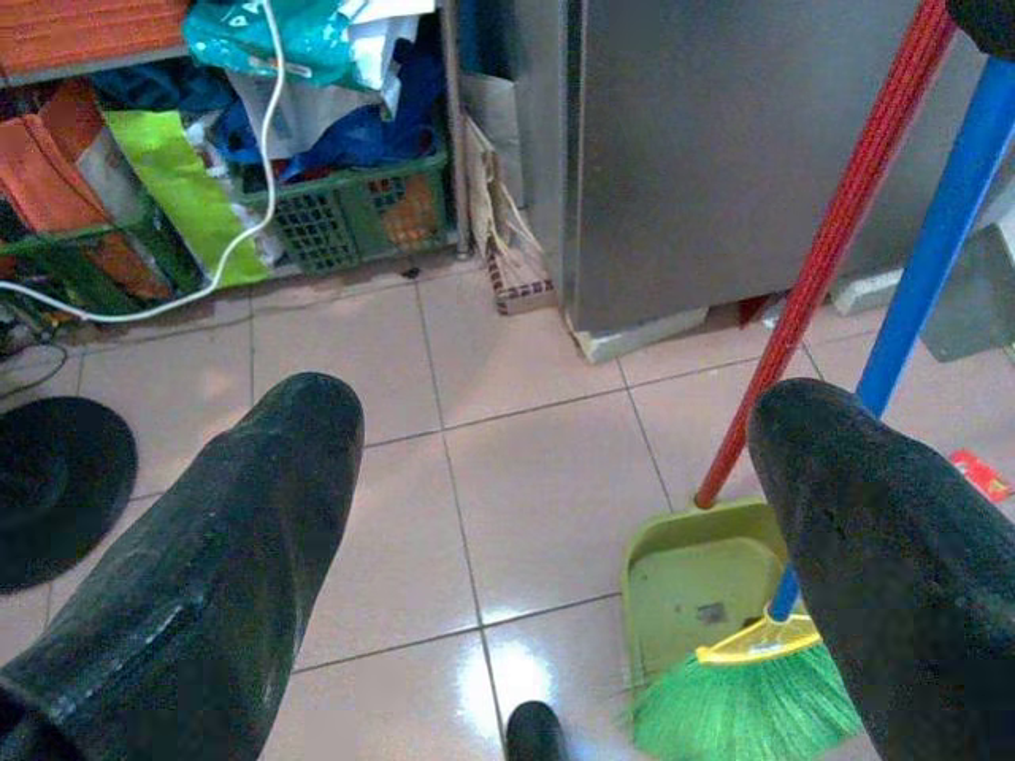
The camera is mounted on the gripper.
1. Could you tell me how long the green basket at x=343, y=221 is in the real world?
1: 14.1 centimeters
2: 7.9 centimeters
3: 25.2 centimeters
3
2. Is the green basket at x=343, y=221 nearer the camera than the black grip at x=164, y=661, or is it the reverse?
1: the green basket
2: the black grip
2
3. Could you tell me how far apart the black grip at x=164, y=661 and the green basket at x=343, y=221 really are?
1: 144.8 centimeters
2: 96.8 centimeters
2
